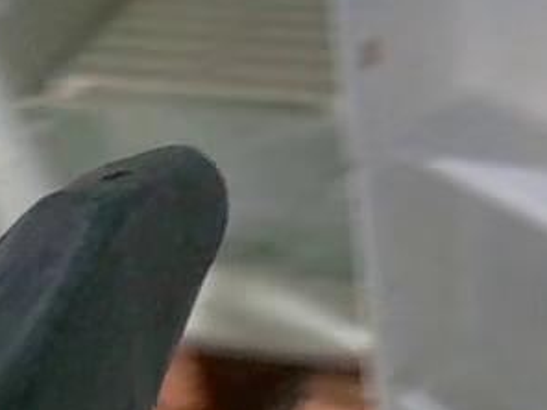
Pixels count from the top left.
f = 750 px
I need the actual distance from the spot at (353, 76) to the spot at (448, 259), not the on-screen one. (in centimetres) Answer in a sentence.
The estimated distance from the spot at (448, 259) to the spot at (353, 76) is 13.3 cm.
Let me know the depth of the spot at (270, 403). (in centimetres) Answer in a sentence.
The estimated depth of the spot at (270, 403) from the camera is 96.2 cm.
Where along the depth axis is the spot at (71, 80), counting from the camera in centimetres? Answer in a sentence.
The spot at (71, 80) is at a depth of 75.2 cm.
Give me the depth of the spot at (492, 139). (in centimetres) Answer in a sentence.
The spot at (492, 139) lies at roughly 38.9 cm from the camera.
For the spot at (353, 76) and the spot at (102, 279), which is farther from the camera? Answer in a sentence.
Of the spot at (353, 76) and the spot at (102, 279), the more remote from the camera is the spot at (353, 76).
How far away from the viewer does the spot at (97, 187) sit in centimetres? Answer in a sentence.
The spot at (97, 187) has a depth from the camera of 8.2 cm.
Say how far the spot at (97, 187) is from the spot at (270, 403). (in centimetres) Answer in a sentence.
The actual distance between the spot at (97, 187) and the spot at (270, 403) is close to 91.3 cm.
